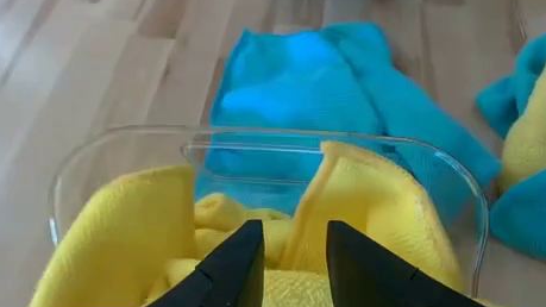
- Where along the depth axis is the point at (60,91), counting from the camera, in centimetres?
- 32.3 centimeters.
- How far apart, point to point, are the point at (264,167) and the yellow towels at (358,213), in centimetres?
- 11.0 centimeters.
- Give me the depth of the yellow towels at (358,213). Answer in centimetres.
- 16.5 centimeters.
- How much distance lies between the point at (6,25) and the point at (346,82), point to point, in centimetres?
- 33.4 centimeters.
- So how far away from us is the point at (243,240) in this picture, in centimetres?
- 8.8 centimeters.
- Which of these two is further from the camera: the point at (180,38), the point at (346,82)?
- The point at (180,38).
